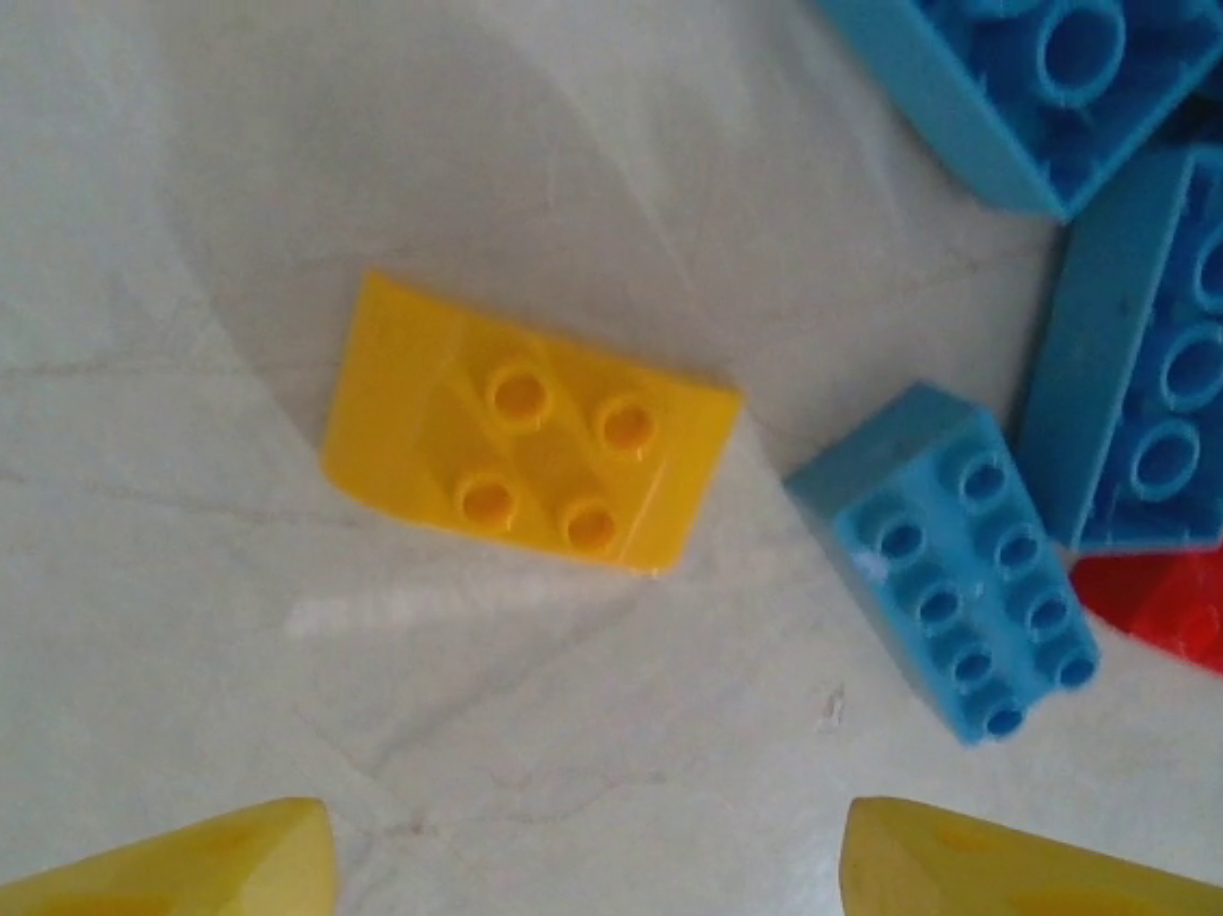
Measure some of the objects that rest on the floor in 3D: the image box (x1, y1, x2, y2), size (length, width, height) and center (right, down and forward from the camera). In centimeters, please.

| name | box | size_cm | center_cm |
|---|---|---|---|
| yellow toy brick | [322, 274, 741, 572] | [5.7, 3.1, 2.2] | [-1.3, -0.4, 13.0] |
| blue toy brick | [787, 385, 1100, 743] | [6.1, 3.3, 2.3] | [6.0, 2.1, 15.6] |

